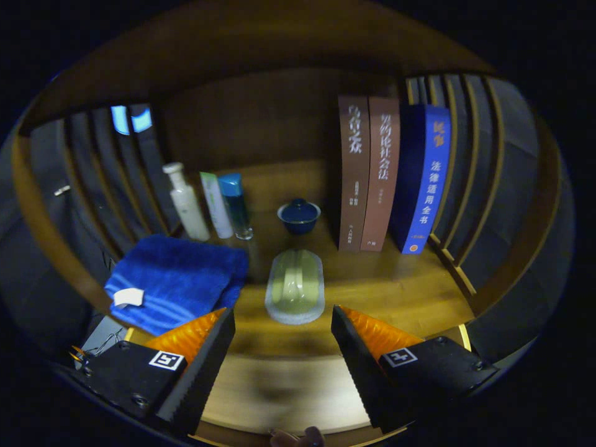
What distance is the folded blue towel at x=176, y=280 from the camera at? Answer: 20.9 cm
Report the depth value at the wooden countertop at x=378, y=291. Answer: 24.9 cm
Work out how far the pale green bar at x=295, y=287 is from the camera's viewpoint. Answer: 21.2 cm
Would you say the blue-capped bottle at x=236, y=205 or the point at x=374, y=179 is farther from the camera? Answer: the blue-capped bottle at x=236, y=205
